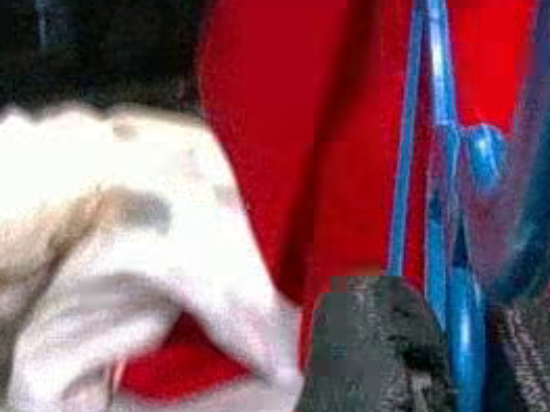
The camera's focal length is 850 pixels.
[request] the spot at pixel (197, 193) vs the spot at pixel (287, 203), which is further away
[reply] the spot at pixel (197, 193)
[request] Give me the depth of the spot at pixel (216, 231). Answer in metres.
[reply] 0.438 m
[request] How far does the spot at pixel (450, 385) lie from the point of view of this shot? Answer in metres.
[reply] 0.072 m
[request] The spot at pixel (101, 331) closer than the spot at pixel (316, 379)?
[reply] no
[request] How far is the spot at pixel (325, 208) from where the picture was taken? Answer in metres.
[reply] 0.281 m
